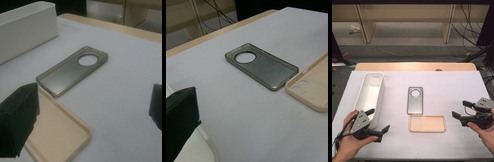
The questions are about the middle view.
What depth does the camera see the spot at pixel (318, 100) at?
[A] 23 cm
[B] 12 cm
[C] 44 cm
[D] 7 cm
A

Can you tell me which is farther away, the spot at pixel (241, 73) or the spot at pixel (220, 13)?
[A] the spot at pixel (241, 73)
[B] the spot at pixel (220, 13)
B

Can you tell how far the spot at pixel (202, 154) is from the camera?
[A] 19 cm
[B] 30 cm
A

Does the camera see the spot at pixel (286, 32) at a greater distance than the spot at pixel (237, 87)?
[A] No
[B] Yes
B

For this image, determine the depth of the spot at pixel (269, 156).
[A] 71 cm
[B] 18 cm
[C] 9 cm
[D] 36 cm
B

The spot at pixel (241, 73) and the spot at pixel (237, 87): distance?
4 cm

